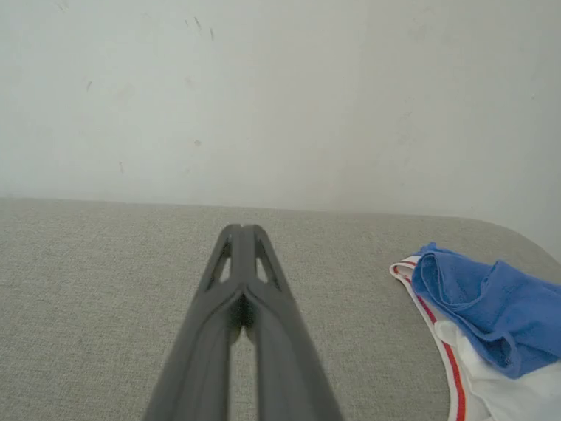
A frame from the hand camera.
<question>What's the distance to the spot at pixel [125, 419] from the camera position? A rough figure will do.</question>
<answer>0.21 metres, roughly.</answer>
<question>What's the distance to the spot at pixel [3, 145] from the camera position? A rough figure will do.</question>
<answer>0.53 metres, roughly.</answer>
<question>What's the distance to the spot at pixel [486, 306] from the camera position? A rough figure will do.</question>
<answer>0.27 metres, roughly.</answer>
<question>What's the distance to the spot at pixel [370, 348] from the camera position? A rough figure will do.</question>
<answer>0.27 metres, roughly.</answer>
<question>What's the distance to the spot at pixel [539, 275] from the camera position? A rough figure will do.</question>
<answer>0.40 metres, roughly.</answer>
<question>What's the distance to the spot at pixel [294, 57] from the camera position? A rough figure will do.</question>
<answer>0.48 metres, roughly.</answer>
